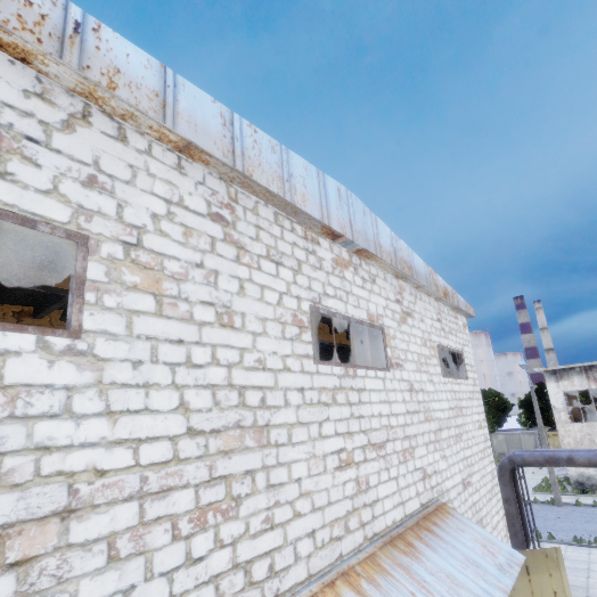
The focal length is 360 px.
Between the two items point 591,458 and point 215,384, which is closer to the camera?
point 215,384

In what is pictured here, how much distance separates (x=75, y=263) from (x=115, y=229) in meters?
0.57

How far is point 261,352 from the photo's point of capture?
511 cm

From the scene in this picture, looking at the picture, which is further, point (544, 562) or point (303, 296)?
point (544, 562)

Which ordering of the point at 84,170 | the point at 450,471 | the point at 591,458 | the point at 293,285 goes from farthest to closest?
the point at 591,458, the point at 450,471, the point at 293,285, the point at 84,170

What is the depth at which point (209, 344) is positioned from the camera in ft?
14.6

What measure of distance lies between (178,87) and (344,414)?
5442 mm

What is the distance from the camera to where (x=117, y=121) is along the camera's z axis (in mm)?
4321

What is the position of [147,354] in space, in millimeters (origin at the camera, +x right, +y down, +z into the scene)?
(-1569, 599, 3801)

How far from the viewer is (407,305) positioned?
32.7 ft

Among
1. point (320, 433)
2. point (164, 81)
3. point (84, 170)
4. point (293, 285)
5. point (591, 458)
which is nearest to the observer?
point (84, 170)

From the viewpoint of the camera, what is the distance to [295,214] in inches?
257

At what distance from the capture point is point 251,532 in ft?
13.7

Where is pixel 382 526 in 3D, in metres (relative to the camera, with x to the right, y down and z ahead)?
(1.52, 4.14, 6.29)

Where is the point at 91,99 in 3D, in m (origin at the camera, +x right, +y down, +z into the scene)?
(-2.20, -2.10, 4.09)

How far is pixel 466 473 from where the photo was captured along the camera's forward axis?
1038 centimetres

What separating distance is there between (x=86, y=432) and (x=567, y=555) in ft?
77.1

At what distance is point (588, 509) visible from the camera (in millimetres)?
23552

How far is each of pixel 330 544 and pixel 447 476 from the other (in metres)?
5.39

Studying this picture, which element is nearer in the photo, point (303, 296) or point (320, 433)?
point (320, 433)

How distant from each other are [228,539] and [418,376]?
22.1ft

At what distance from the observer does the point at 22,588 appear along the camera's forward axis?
2.56m

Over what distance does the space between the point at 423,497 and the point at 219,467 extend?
5.84 metres
